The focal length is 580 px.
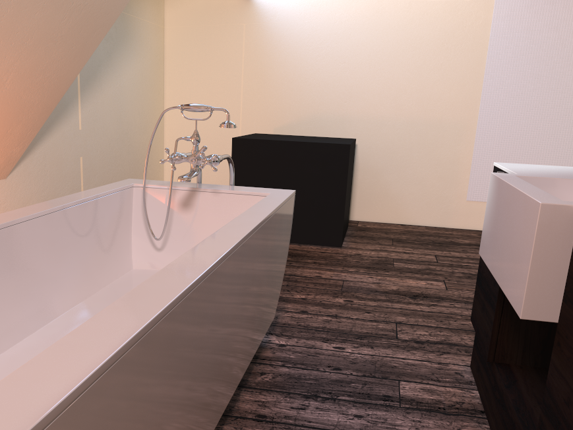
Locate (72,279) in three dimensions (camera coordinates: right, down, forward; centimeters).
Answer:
(-77, 23, 209)

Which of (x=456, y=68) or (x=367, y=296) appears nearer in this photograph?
(x=367, y=296)

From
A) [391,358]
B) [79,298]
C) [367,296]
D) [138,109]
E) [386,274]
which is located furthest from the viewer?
[138,109]

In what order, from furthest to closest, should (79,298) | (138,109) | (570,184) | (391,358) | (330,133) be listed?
1. (330,133)
2. (138,109)
3. (391,358)
4. (79,298)
5. (570,184)

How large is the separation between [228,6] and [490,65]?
233 centimetres

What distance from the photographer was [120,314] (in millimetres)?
1025

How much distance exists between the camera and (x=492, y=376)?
78.8 inches

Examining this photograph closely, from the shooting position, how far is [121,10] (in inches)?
116

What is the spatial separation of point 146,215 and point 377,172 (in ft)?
10.5

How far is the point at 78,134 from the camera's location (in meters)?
4.00

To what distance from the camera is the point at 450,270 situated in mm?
3896

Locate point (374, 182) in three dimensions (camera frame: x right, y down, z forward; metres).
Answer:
(0.80, -0.29, 5.33)

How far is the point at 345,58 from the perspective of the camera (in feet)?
17.0

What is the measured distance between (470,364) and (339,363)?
546 millimetres

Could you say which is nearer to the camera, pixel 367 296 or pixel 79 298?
pixel 79 298

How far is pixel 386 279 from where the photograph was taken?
360cm

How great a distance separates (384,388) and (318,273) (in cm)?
150

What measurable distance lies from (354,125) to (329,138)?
497 millimetres

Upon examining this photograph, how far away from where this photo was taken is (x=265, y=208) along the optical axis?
7.00 feet

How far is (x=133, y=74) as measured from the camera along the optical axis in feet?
15.8

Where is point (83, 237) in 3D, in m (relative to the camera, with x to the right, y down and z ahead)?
(-0.76, 0.09, 2.17)

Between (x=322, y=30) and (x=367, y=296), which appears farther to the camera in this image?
(x=322, y=30)

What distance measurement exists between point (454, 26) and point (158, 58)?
2593mm
